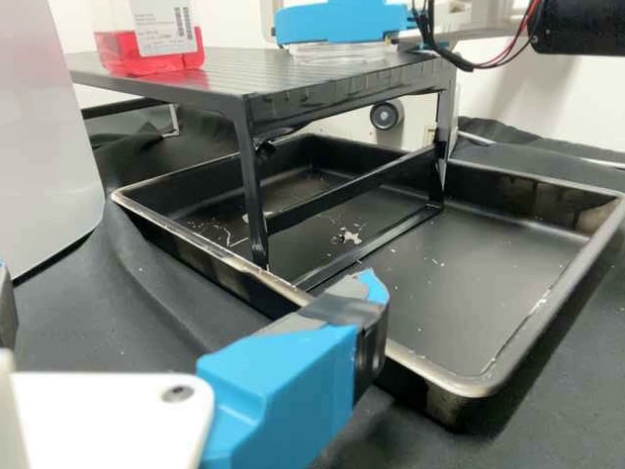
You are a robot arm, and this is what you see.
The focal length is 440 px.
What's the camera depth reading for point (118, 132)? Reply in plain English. 80.5 cm, roughly.
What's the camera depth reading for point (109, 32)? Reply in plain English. 37.1 cm, roughly.
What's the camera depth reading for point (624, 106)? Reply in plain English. 59.3 cm, roughly.
